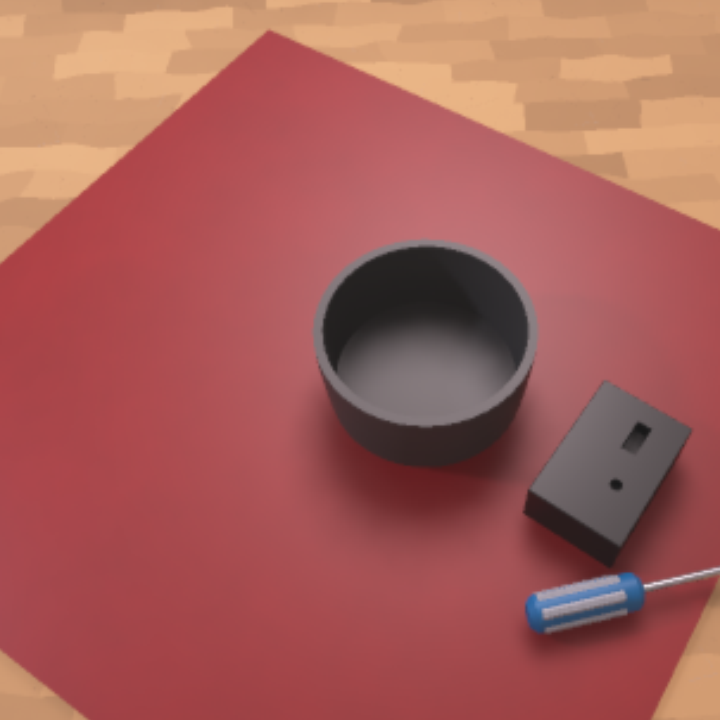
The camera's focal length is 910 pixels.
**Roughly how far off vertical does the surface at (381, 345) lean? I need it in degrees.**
90 degrees

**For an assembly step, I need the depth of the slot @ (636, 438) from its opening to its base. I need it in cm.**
0.9 centimeters

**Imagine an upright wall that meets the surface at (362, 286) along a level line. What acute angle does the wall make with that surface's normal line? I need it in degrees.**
87 degrees

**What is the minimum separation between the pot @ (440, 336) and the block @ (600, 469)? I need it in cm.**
2.8 centimeters

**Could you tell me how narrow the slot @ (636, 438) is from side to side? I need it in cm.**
0.8 centimeters

